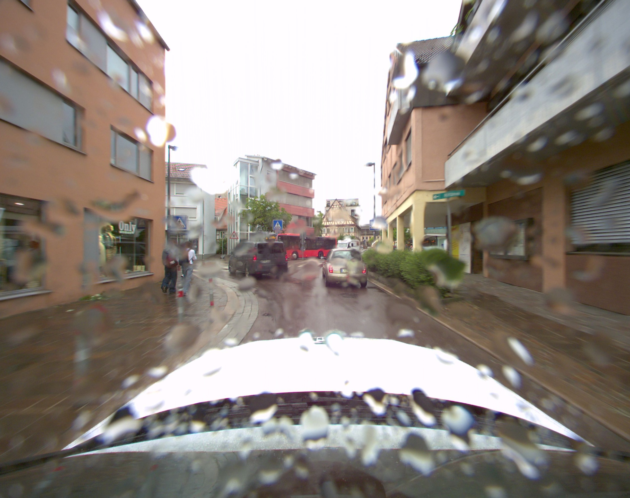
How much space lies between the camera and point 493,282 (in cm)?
811

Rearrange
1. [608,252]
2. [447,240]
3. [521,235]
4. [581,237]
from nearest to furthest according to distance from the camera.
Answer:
[608,252] < [581,237] < [521,235] < [447,240]

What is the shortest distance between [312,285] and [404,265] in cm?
374

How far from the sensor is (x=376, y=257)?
1097 cm

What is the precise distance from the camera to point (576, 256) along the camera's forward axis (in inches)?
214

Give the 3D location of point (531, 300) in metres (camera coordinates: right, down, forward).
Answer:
(5.10, 1.24, 5.66)

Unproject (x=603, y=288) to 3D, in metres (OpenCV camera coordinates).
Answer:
(5.83, 0.82, 4.84)

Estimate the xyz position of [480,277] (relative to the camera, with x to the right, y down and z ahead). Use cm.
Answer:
(630, 115, 920)

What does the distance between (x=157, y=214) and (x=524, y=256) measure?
44.2ft

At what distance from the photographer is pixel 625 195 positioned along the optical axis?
4.55 metres

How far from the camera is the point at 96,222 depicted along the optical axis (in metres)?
7.38

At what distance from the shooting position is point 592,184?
17.1 ft

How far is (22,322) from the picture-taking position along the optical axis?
525cm

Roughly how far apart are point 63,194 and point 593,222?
42.4 ft

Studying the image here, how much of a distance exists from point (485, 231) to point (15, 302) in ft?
45.9

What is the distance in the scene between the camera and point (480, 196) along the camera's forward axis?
30.2 feet

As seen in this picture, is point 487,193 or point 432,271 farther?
point 487,193

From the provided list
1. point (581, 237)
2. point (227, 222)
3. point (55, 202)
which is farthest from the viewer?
point (227, 222)

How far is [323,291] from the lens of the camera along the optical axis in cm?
829

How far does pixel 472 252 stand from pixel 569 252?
16.4ft

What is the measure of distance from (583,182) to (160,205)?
14.0 metres

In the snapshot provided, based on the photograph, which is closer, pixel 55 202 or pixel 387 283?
pixel 55 202

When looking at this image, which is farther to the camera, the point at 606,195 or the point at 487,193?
the point at 487,193
